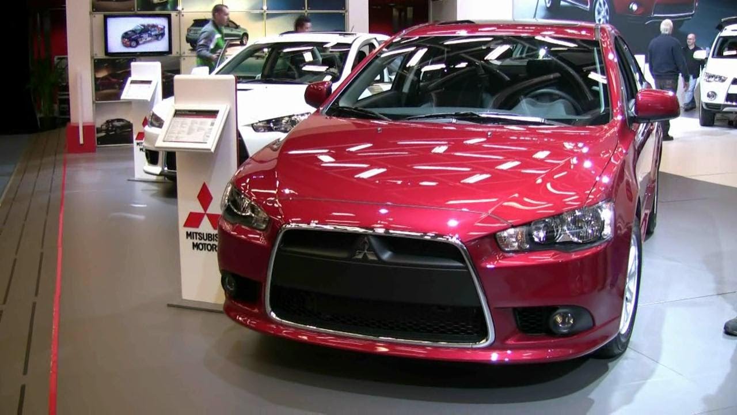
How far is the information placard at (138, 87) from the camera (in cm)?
798.8
